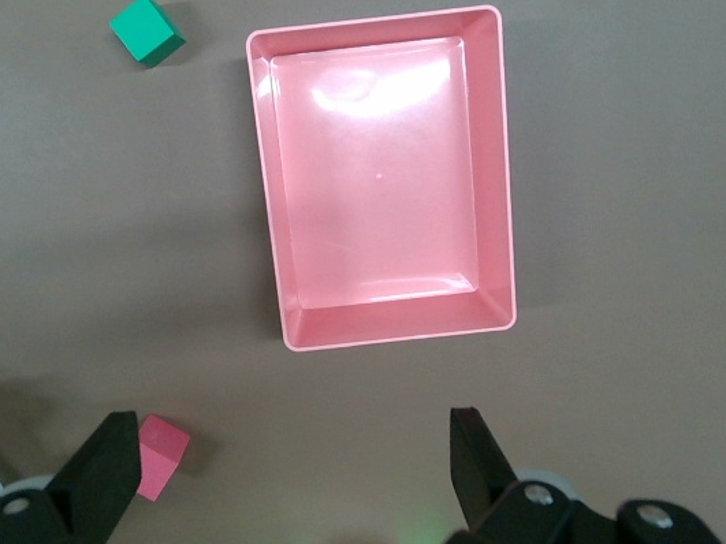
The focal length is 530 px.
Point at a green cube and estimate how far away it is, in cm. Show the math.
Location: (142, 26)
Edge pixels: (127, 47), (166, 16)
Size in pixels = sqrt((166 - 127)**2 + (47 - 16)**2) = 50 px
Real size ~ 5.1 cm
Depth = focal length * real size / size in pixels = 530 * 5.1 / 50 = 54.1 cm
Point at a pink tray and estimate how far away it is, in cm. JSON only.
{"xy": [379, 112], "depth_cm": 60.3}
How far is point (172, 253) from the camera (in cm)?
63.3
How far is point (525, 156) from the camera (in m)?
0.611
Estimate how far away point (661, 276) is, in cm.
63.7
